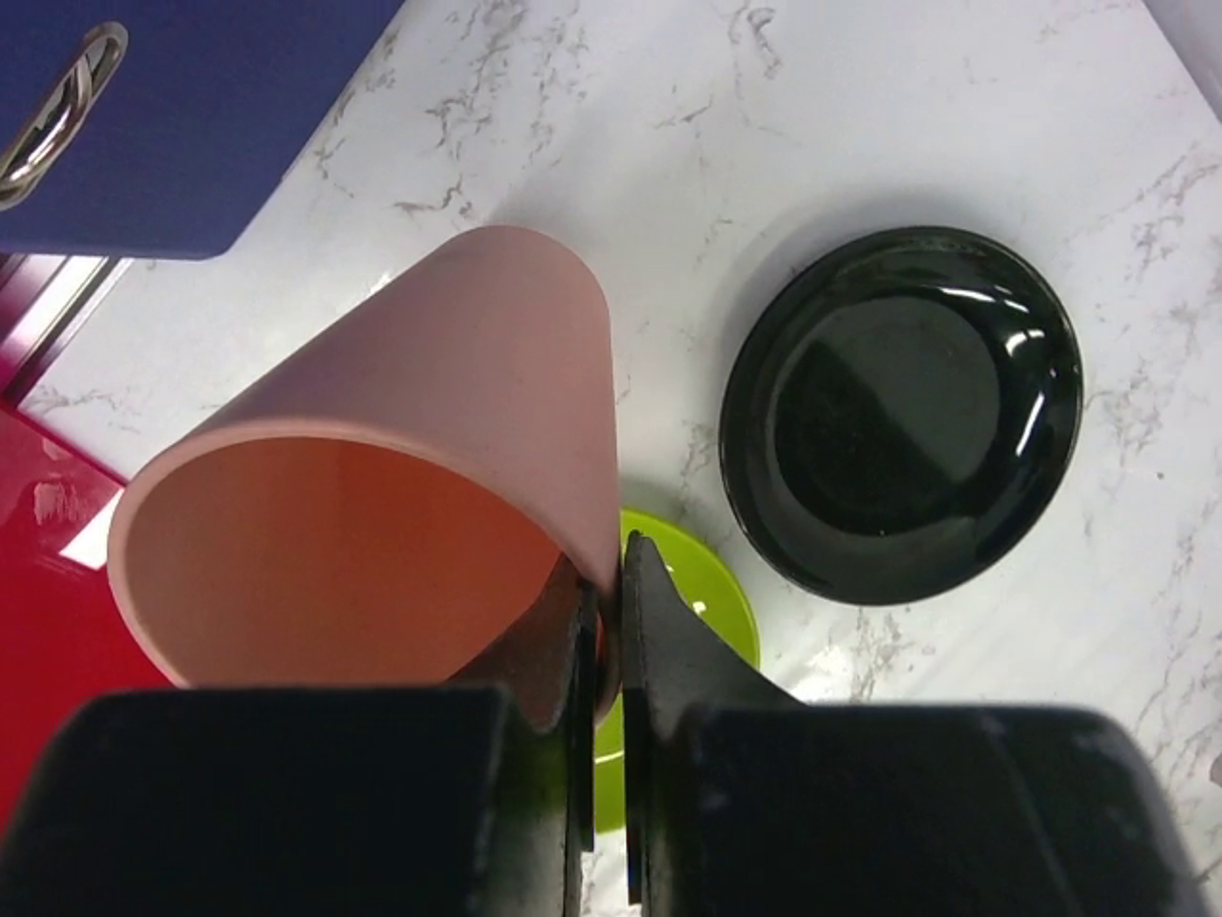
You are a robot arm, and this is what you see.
Distance to the camera of the black plate at [902, 409], compared with the salmon-pink cup: farther.
Against the lime-green plate at [707, 583], in depth from the camera, the salmon-pink cup is closer.
The black plate at [902, 409], compared to the lime-green plate at [707, 583], appears on the right side in the image.
